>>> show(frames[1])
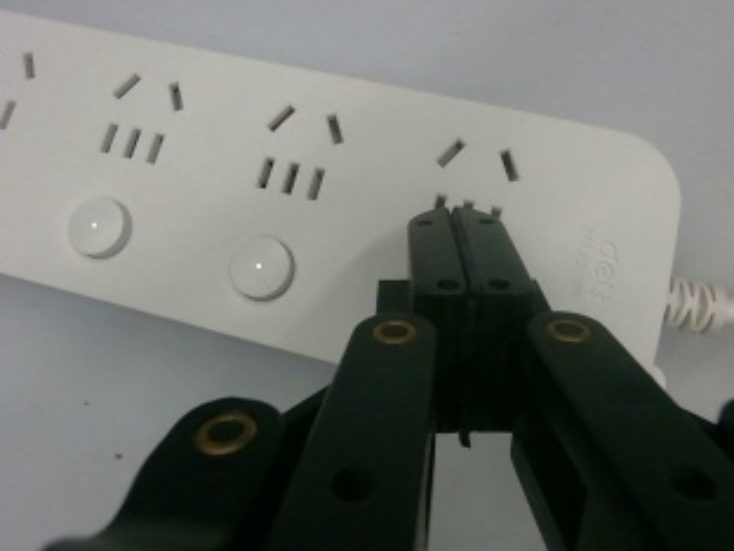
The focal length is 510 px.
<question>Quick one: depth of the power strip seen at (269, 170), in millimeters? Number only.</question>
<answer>132</answer>
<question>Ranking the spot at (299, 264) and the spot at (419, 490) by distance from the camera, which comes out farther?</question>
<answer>spot at (299, 264)</answer>
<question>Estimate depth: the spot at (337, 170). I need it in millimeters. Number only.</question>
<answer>126</answer>
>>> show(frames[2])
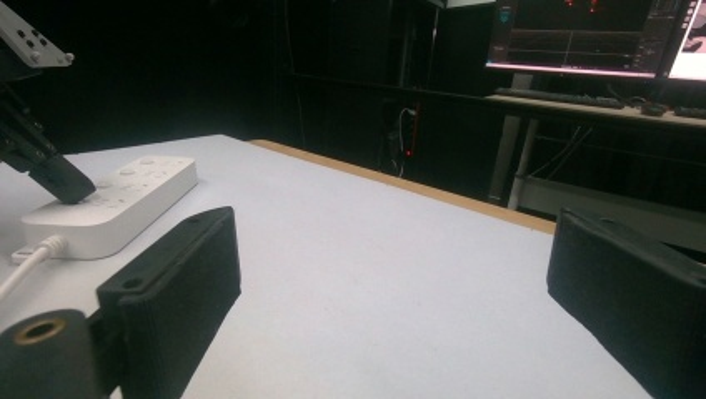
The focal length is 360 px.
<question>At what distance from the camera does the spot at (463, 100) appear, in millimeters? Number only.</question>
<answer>1180</answer>
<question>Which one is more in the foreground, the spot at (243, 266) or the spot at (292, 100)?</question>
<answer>spot at (243, 266)</answer>
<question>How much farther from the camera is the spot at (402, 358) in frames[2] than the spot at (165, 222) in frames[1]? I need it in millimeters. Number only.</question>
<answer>88</answer>
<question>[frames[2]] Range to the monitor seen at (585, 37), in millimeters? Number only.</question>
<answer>1430</answer>
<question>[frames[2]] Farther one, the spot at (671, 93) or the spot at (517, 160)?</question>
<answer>spot at (517, 160)</answer>
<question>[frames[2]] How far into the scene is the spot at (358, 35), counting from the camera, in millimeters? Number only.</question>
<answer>1693</answer>
